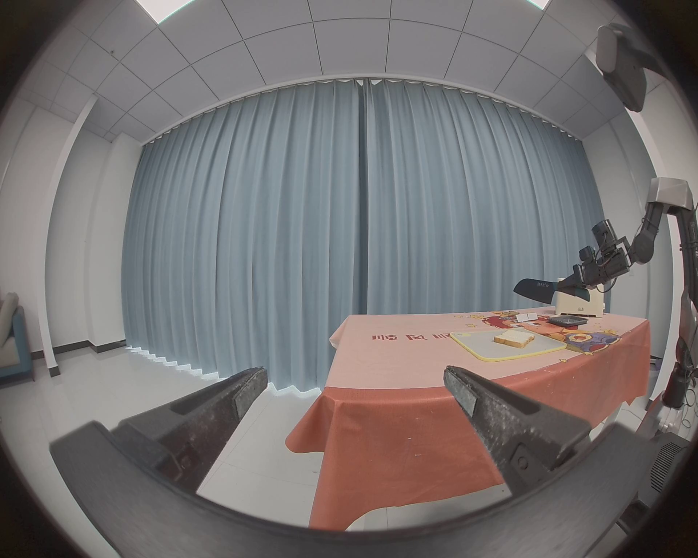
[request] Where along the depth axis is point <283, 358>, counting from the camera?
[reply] That's 137.4 cm.
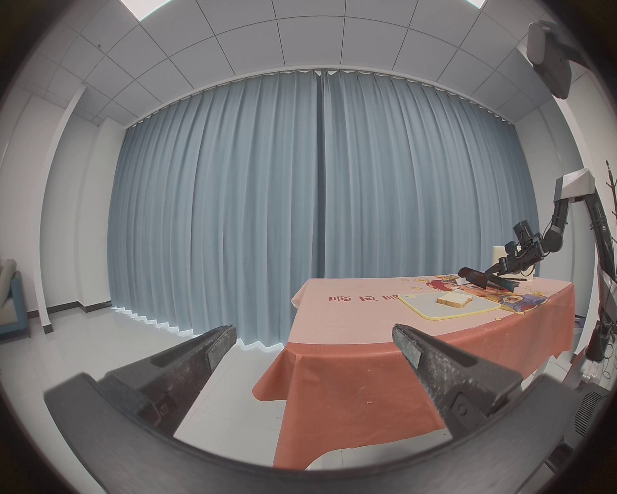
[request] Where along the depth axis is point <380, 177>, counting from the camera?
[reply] That's 126.1 cm.
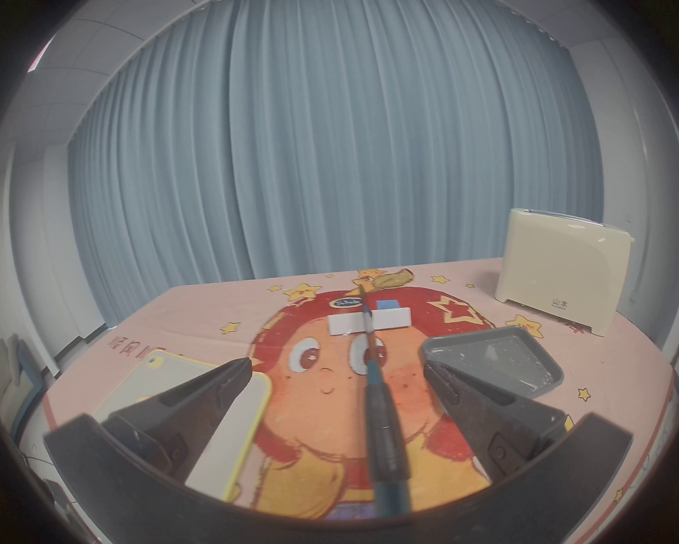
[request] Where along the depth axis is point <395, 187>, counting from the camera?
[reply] That's 83.8 cm.
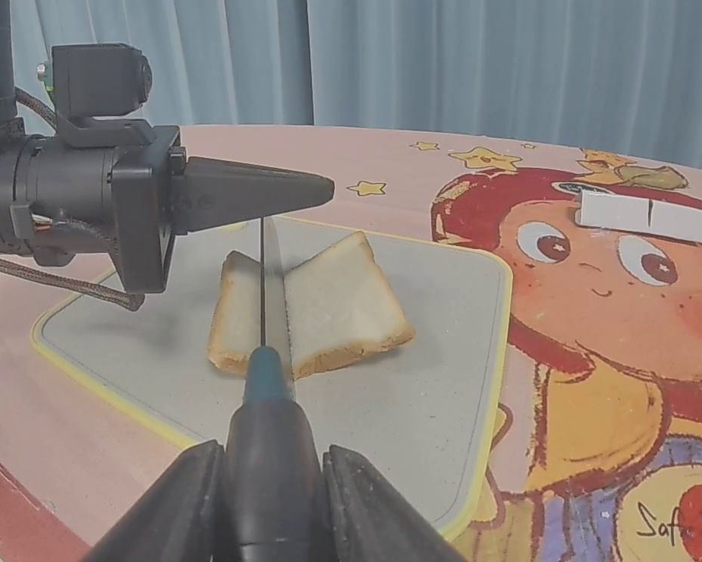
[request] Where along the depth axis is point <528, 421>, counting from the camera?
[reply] That's 16.5 cm.
